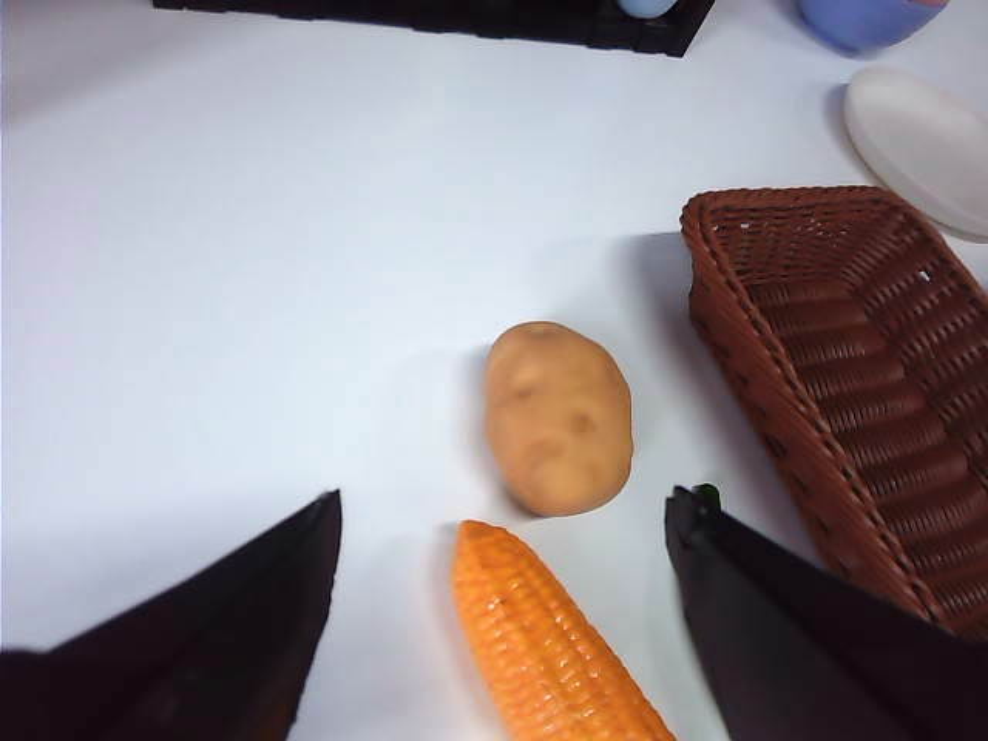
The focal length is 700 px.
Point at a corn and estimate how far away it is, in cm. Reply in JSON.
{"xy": [548, 650], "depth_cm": 23.6}
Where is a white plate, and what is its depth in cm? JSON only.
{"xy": [927, 147], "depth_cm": 64.4}
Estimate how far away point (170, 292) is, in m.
0.32
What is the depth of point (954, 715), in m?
0.06
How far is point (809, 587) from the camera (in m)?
0.09
